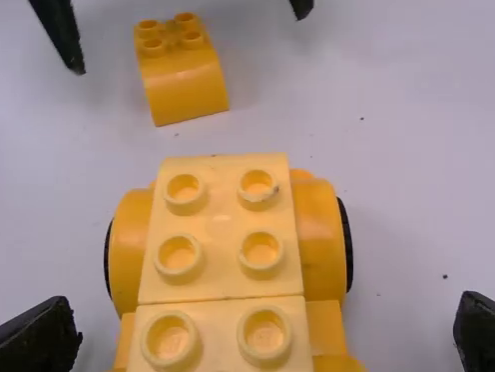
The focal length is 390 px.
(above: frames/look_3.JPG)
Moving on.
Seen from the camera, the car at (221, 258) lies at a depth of 8.2 cm.
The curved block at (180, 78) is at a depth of 15.7 cm.
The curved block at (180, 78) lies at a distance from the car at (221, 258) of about 9.7 cm.
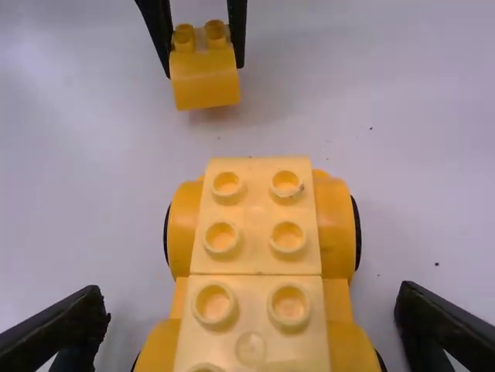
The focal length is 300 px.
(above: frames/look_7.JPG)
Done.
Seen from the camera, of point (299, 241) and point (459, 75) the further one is point (459, 75).
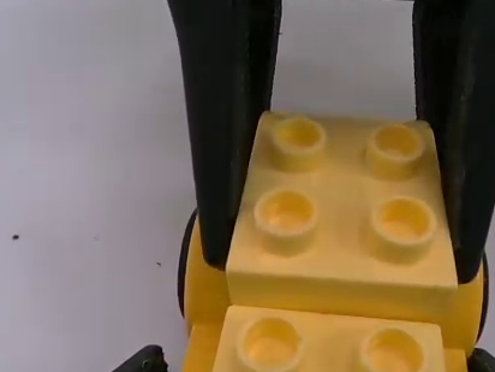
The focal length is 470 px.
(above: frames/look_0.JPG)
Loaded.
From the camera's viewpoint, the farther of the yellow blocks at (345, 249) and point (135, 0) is point (135, 0).
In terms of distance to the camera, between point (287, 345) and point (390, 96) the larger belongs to point (390, 96).
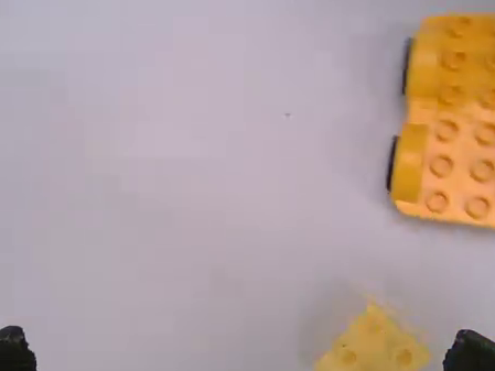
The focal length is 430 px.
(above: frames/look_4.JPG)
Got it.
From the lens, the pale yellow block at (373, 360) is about 18.6 cm away.
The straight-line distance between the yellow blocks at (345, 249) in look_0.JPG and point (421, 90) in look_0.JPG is 5.8 cm.
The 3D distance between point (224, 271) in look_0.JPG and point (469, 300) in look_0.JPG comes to 4.3 cm.
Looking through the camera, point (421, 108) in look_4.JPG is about 19.9 cm away.
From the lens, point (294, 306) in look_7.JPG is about 6.8 cm away.
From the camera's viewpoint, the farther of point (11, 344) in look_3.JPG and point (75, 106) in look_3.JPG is point (75, 106) in look_3.JPG.
